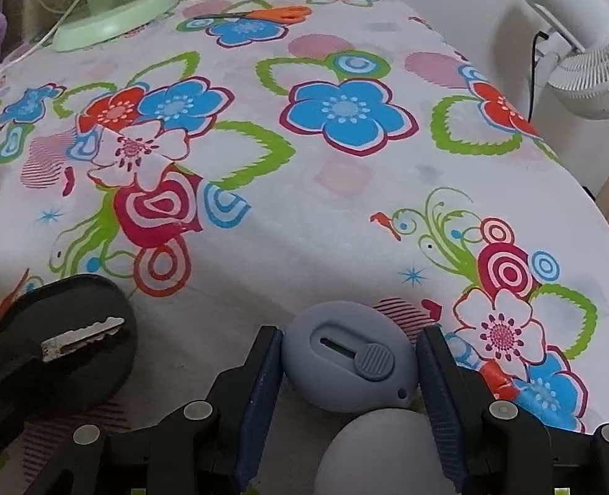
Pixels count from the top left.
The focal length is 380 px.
[request] Depth check: which is nearer the camera, the grey-blue oval box cutter located at [352, 356] or the white fan located at [600, 45]? Answer in a sentence.
[reply] Of the white fan located at [600, 45] and the grey-blue oval box cutter located at [352, 356], the one nearer the lens is the grey-blue oval box cutter.
[request] In this picture, how far from the camera is the spot at [302, 202], in metres? Answer in a sentence.
[reply] From the lens, the spot at [302, 202] is about 0.175 m away.
[request] Figure out whether the spot at [288, 196] or the spot at [570, 104] is nearer the camera. Answer in a sentence.
[reply] Between the spot at [570, 104] and the spot at [288, 196], the one that comes first in depth is the spot at [288, 196].
[request] hey which is further back, the spot at [498, 118] or the spot at [151, 69]
Answer in a sentence.
[reply] Given the spot at [498, 118] and the spot at [151, 69], the farther one from the lens is the spot at [151, 69].
[request] Where along the depth axis is the spot at [593, 27], counting from the camera, in metres? Answer in a sentence.
[reply] From the viewpoint of this photo, the spot at [593, 27] is 0.377 m away.
[request] Find the depth of the spot at [124, 38]. (in metres) Answer in a sentence.
[reply] The spot at [124, 38] is at a depth of 0.332 m.
[request] Kindly provide the distance between the white fan located at [600, 45] and the spot at [124, 38]. (in metres) Answer in a sentence.
[reply] A straight line from the white fan located at [600, 45] to the spot at [124, 38] would be 0.647 m long.
